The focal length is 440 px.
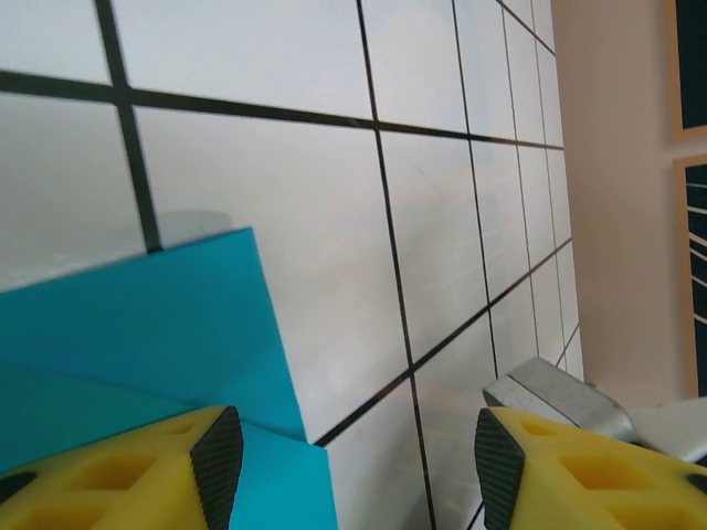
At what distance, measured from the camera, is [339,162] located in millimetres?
149

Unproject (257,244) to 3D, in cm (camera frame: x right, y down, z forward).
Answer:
(-2.5, -0.6, 11.9)

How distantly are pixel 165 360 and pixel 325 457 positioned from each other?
0.215 ft

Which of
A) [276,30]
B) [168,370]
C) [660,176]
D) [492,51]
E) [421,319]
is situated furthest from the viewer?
[660,176]

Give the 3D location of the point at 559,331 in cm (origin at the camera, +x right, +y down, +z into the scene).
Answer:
(20.0, 6.2, 41.9)

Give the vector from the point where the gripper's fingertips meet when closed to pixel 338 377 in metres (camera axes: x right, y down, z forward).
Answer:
(-0.006, 0.002, 0.050)

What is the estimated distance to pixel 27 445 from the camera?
0.073 metres

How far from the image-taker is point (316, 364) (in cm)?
13.5

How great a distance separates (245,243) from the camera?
0.370ft

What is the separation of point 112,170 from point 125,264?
0.76 inches

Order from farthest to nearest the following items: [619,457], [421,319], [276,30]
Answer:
[421,319]
[276,30]
[619,457]

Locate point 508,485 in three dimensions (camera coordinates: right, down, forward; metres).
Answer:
(0.028, 0.038, 0.076)

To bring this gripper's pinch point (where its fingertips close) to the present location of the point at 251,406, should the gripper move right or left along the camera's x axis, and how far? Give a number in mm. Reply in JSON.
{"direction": "left", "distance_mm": 27}

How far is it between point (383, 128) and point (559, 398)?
11.5cm

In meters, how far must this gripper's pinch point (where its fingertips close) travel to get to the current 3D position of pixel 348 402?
0.055

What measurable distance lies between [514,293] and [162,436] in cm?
27.3

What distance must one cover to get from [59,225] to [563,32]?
579 millimetres

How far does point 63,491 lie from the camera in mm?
60

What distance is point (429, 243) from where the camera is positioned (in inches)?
7.94

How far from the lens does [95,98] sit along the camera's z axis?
0.086m

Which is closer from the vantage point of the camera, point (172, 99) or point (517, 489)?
point (517, 489)

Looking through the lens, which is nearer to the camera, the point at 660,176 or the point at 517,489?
the point at 517,489

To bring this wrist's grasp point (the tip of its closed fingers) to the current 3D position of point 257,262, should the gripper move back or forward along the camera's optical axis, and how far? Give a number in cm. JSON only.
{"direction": "forward", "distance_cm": 2.2}

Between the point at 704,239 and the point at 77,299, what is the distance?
0.600 m

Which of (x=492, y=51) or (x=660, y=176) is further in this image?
(x=660, y=176)

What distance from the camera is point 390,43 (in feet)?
0.595

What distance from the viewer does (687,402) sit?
115 millimetres
